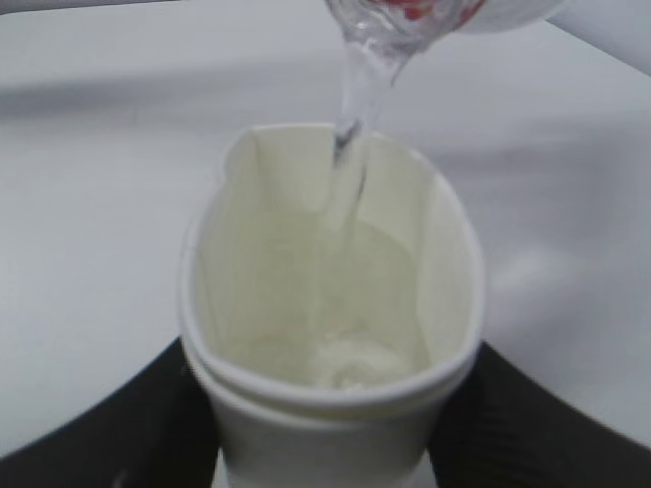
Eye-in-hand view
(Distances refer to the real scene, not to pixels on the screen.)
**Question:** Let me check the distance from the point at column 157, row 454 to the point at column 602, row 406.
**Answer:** 18.1cm.

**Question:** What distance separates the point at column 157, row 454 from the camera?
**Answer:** 6.8cm.

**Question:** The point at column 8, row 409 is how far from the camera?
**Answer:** 19.2cm.

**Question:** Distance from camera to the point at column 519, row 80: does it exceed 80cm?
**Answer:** No.

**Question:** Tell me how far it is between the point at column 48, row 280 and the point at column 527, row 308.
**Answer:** 23.0cm.

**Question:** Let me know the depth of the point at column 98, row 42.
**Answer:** 51.6cm.

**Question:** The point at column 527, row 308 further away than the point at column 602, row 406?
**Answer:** Yes.

